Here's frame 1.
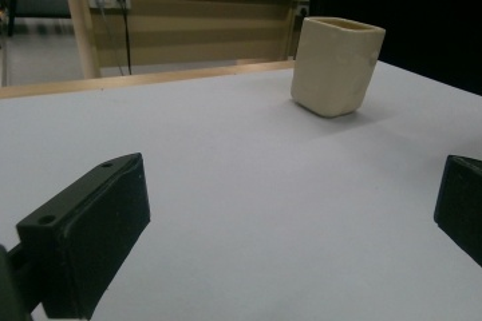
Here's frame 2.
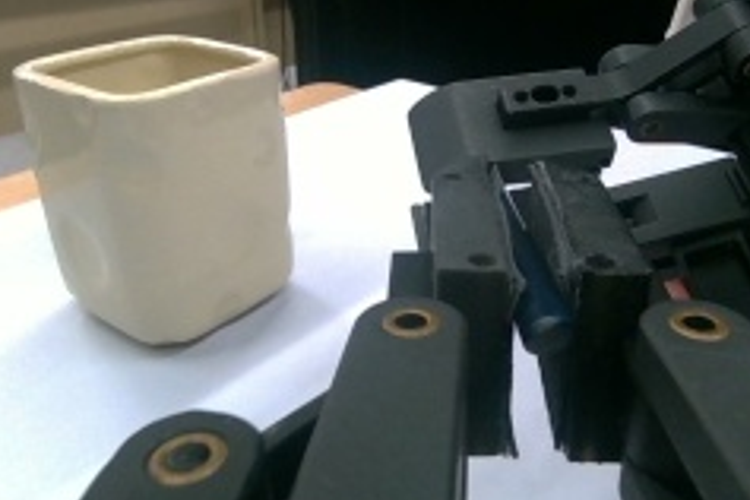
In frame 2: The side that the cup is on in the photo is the left.
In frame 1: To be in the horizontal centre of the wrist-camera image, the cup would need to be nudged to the left.
